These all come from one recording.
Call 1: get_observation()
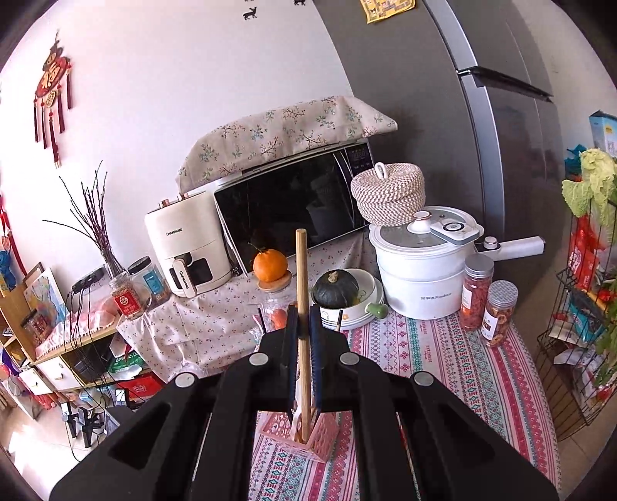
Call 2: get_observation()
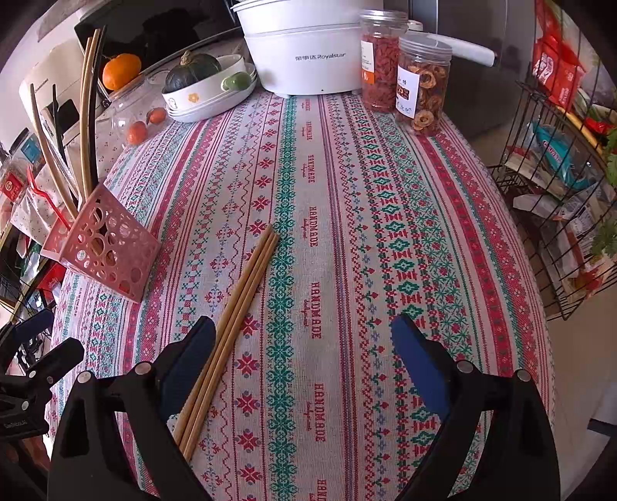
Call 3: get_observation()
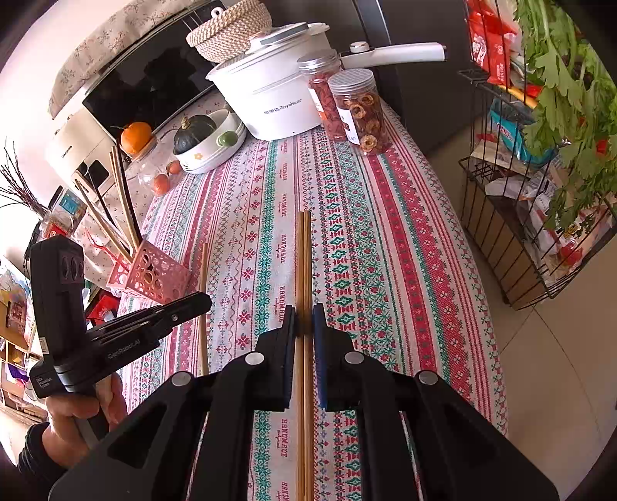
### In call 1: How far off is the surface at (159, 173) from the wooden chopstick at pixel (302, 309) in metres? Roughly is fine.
Roughly 0.92 m in a straight line.

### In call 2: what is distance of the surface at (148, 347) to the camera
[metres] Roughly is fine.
The camera is 0.16 m from the surface at (148, 347).

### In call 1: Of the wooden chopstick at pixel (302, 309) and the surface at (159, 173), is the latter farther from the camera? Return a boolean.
True

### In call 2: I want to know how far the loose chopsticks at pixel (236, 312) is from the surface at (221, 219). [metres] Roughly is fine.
Around 0.10 m.

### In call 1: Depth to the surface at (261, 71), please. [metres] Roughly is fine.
The camera is 0.73 m from the surface at (261, 71).

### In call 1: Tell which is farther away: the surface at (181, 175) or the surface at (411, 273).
The surface at (181, 175) is the more distant one.

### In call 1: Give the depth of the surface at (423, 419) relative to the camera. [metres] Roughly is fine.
Roughly 0.05 m.

